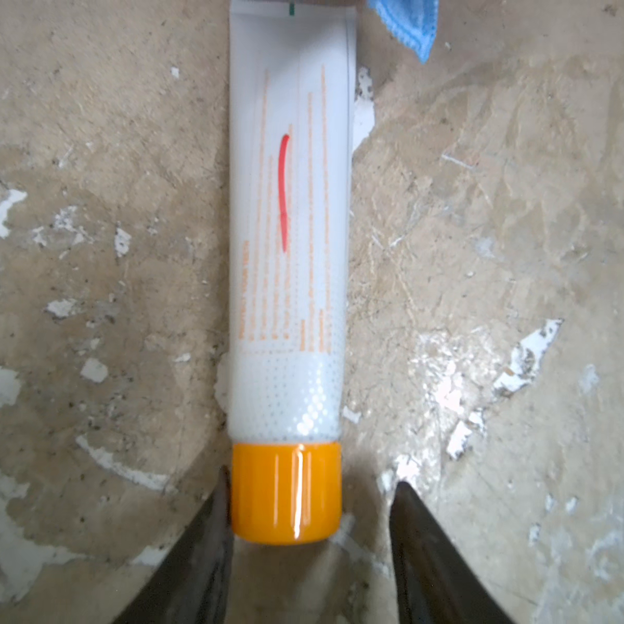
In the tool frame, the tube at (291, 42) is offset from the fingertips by 0.8 centimeters left, 10.8 centimeters up and 7.1 centimeters forward.
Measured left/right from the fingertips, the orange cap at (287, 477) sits 0.8 centimeters left.
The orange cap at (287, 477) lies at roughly 8.8 centimeters from the camera.
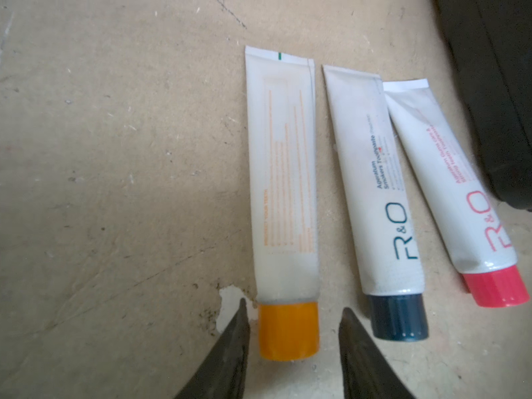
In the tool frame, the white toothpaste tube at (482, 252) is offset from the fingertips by 10.9 centimeters right, 0.1 centimeters up and 4.1 centimeters forward.
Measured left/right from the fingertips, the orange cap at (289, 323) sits 0.3 centimeters left.
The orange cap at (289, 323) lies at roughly 9.1 centimeters from the camera.
